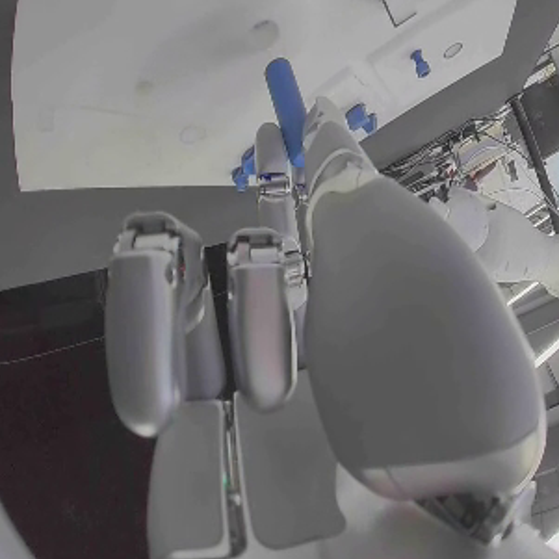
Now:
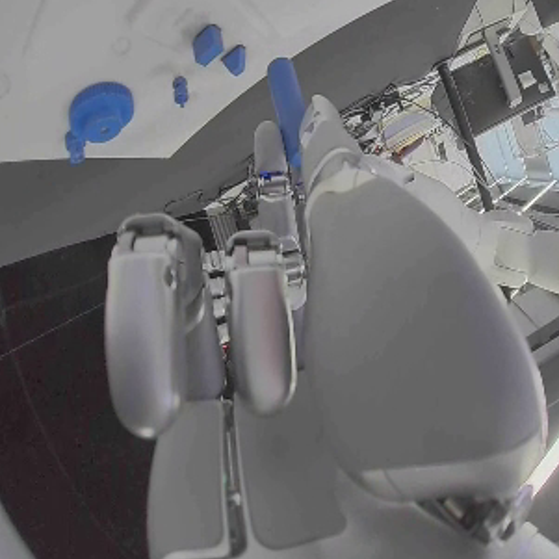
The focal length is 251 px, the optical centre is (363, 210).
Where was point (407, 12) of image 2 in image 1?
[488, 72]
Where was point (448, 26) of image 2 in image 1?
[519, 68]
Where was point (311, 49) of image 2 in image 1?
[416, 107]
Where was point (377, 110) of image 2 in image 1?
[457, 142]
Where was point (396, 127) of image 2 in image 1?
[471, 154]
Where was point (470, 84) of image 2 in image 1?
[539, 106]
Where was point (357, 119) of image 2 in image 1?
[439, 150]
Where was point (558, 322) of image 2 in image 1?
out of view
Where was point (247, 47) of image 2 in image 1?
[377, 113]
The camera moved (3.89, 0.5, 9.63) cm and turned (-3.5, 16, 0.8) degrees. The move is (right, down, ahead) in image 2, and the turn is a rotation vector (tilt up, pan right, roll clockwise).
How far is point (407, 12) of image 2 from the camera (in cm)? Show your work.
Match in image 1: (488, 72)
Lens distortion: too large to triangulate
Depth by eye ≈ 28.8 cm
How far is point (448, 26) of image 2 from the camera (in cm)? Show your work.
Match in image 1: (519, 68)
Lens distortion: too large to triangulate
Depth by eye ≈ 37.8 cm
